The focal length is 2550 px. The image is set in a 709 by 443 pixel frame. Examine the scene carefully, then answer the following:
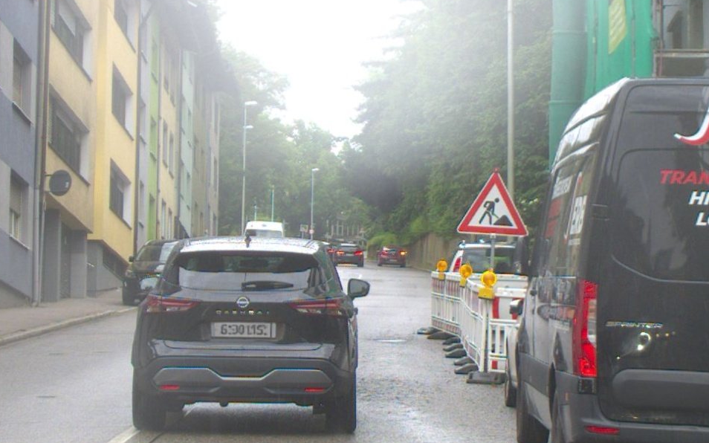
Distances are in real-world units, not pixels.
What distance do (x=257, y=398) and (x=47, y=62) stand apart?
38.2 meters

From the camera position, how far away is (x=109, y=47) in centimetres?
6789

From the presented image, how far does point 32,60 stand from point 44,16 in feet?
7.29

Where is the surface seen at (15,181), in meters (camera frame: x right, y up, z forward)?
(-6.91, 0.81, 51.75)

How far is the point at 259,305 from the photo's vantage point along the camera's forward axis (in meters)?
19.6

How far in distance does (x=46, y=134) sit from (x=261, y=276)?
36506mm

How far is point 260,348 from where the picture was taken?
64.7ft

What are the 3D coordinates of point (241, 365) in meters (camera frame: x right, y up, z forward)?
(-0.87, -1.10, 19.65)

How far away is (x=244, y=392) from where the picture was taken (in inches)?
770

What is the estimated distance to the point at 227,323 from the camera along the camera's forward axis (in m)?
19.7

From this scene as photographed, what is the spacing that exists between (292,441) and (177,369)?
1045 millimetres

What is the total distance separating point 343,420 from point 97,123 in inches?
1821

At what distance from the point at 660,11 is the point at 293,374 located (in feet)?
49.8

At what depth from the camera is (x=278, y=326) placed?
64.6 feet

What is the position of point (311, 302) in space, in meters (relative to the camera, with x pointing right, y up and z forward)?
(-0.33, -0.62, 19.74)

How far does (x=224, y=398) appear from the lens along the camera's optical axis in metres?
19.7

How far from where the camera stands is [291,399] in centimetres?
1973

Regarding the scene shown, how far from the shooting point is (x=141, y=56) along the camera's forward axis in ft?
244
